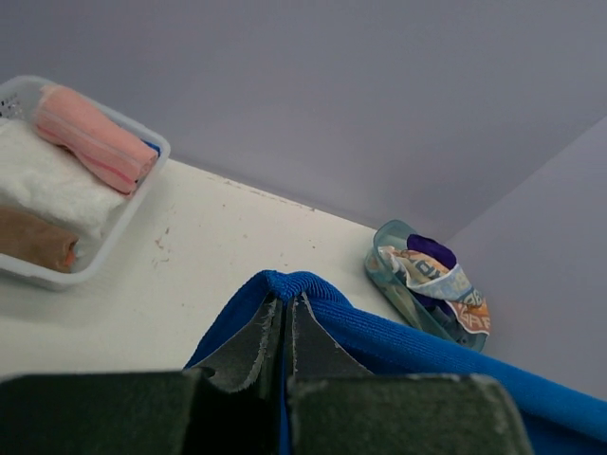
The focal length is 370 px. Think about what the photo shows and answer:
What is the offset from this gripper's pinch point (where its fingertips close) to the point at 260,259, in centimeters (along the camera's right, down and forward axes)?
(-9.5, 3.6, 62.8)

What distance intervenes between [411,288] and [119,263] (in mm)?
597

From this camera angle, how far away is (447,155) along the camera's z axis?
0.914 meters

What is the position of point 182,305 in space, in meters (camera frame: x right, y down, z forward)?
(-0.216, 0.127, 0.625)

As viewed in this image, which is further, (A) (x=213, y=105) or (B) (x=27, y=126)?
(A) (x=213, y=105)

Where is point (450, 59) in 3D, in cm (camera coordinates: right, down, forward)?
(27.9, -33.9, 72.5)

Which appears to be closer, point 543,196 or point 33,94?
point 33,94

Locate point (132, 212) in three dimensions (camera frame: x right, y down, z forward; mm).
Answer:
(-273, -27, 565)

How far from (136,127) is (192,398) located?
73.3 centimetres

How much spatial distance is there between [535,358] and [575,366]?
83 millimetres

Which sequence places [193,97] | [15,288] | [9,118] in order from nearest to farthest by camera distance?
[15,288] < [9,118] < [193,97]

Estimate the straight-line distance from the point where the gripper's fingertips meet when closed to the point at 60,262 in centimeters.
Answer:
45.9

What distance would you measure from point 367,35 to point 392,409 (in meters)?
0.749

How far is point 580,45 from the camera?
2.404 ft

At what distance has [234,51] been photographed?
0.669 meters

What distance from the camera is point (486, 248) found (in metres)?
1.066

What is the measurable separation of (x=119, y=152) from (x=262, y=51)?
314mm

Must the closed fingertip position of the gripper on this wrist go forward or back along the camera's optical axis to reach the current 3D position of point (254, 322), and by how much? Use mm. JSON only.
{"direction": "back", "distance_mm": 44}

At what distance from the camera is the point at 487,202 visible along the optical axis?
3.508 feet

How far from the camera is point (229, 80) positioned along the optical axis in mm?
709

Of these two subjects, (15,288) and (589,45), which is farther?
(589,45)

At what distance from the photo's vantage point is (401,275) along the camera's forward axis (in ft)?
2.765

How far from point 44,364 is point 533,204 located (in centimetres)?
109.3

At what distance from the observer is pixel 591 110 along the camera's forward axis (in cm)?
85.5

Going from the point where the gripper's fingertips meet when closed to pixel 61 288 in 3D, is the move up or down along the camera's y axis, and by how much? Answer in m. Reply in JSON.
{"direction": "down", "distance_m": 0.061}

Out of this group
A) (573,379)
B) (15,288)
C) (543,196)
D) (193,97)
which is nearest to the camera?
(15,288)

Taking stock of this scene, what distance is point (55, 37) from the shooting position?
0.621 meters
